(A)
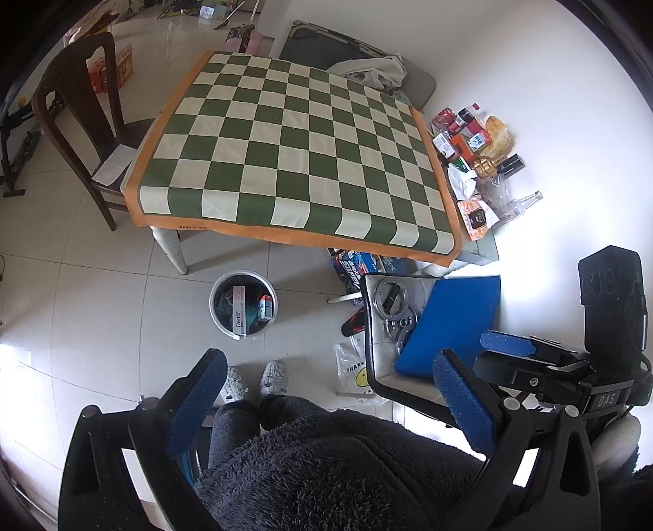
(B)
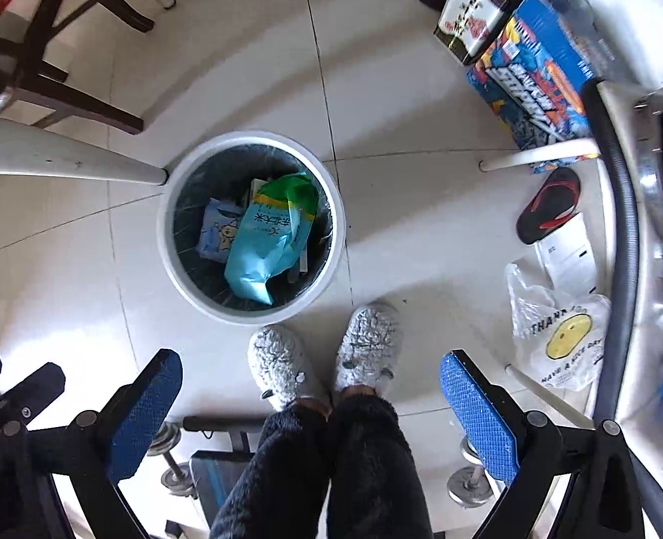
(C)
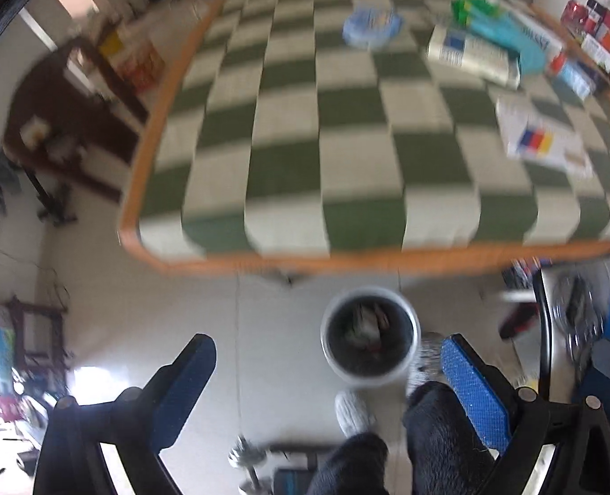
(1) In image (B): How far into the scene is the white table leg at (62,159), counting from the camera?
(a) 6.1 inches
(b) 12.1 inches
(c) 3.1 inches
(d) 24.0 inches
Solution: b
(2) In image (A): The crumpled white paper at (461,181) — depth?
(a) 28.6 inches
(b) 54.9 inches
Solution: a
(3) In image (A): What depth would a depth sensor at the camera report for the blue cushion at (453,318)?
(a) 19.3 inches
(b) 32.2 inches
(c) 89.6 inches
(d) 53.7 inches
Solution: b
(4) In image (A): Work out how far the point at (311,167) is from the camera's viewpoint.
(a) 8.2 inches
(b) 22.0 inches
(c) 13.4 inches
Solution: b
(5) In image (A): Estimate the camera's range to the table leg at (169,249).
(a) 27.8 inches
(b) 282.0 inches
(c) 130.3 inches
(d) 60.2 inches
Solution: a
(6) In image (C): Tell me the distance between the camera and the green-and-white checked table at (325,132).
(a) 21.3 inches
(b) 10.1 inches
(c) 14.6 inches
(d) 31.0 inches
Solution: b
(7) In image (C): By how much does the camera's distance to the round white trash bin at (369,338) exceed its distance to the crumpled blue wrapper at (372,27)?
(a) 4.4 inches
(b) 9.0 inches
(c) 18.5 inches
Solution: c
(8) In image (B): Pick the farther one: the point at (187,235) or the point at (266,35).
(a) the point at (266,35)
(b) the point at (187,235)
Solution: a
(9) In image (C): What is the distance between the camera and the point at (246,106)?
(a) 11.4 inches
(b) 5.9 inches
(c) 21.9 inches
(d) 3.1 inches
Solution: a
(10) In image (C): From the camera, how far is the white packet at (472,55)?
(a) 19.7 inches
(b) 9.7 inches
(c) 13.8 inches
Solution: b
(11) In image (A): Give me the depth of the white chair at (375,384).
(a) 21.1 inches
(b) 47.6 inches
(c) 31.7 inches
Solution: c
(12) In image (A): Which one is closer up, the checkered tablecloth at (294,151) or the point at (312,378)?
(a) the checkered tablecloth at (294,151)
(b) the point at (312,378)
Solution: a
